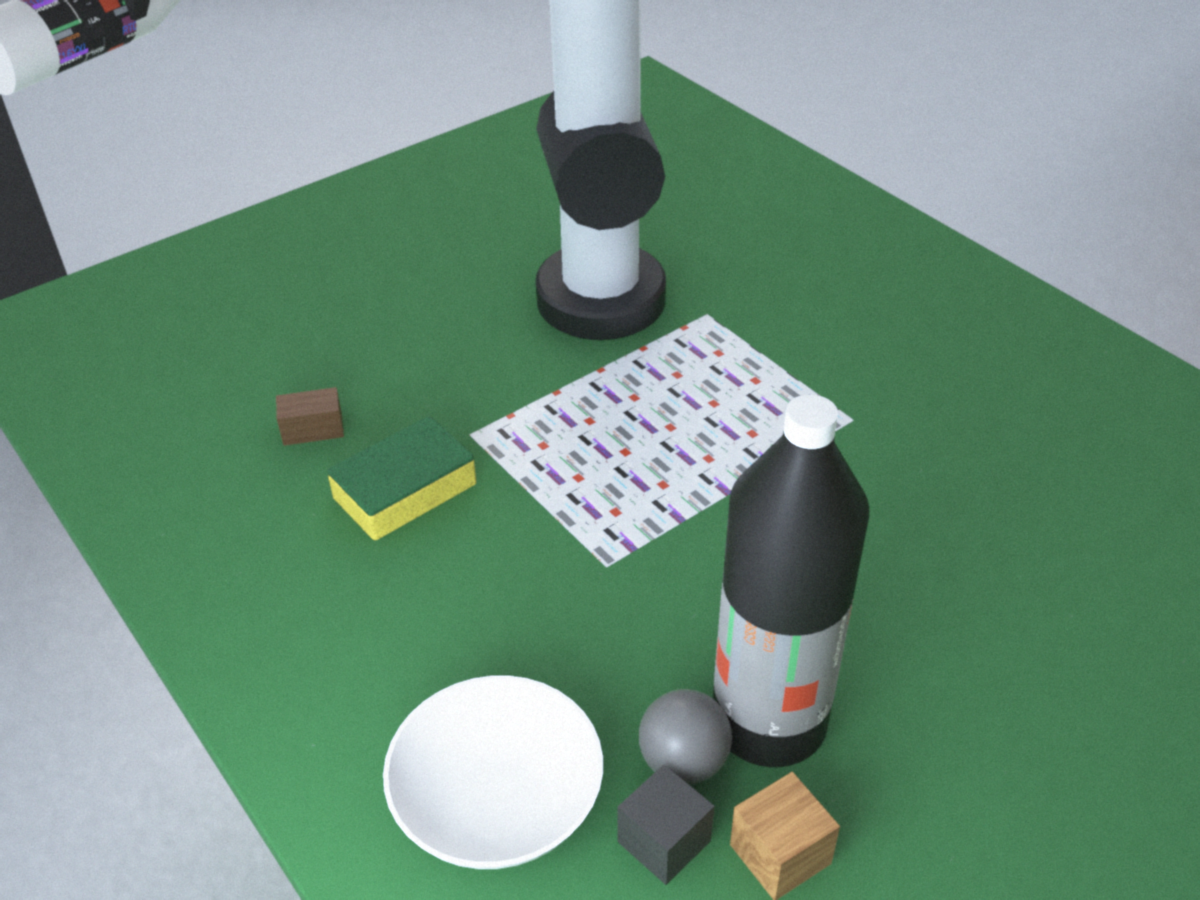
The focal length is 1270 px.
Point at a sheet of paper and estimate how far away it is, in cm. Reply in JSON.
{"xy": [647, 436], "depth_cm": 118.8}
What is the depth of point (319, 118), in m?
2.976
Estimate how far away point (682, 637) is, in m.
1.016
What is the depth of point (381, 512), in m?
1.081
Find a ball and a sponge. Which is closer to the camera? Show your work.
Ball: at (685, 735), depth: about 87.8 cm
Sponge: at (402, 477), depth: about 110.1 cm
Comparison: 87.8 < 110.1
Closer: ball
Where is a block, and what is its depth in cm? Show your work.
Pixel: (783, 835)
Edge pixels: (753, 796), (814, 873)
Apparent span = sqrt((814 - 753)^2 + (873 - 796)^2) = 98 px
Actual span: about 6.6 cm
Depth = focal length * actual span / apparent span = 1270 * 6.6 / 98 = 85.5 cm
